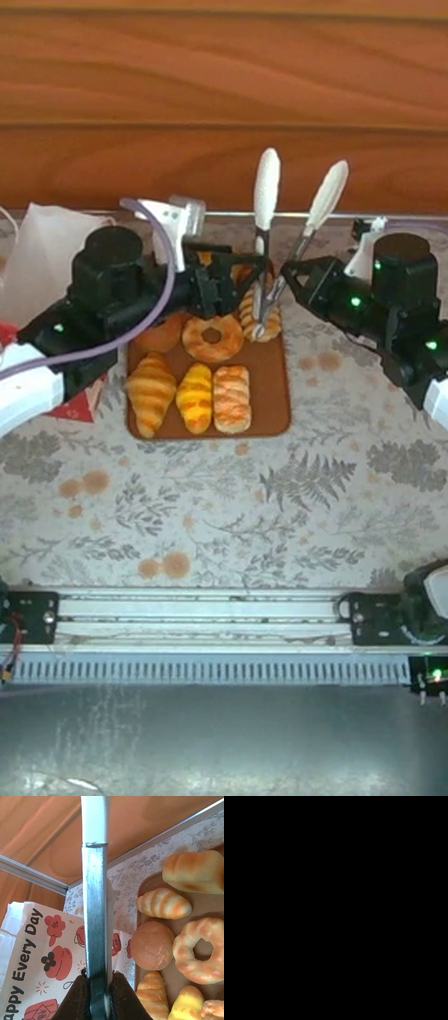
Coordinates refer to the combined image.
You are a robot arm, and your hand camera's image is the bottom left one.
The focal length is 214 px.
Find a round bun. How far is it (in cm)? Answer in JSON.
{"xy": [152, 946], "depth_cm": 38.3}
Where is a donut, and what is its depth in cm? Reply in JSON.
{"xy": [202, 950], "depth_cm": 35.0}
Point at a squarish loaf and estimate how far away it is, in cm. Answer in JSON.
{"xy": [196, 872], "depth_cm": 32.8}
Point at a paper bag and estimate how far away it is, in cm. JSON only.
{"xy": [44, 961], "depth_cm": 34.2}
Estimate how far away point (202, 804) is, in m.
0.463
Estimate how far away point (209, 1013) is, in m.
0.282
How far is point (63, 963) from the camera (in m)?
0.360
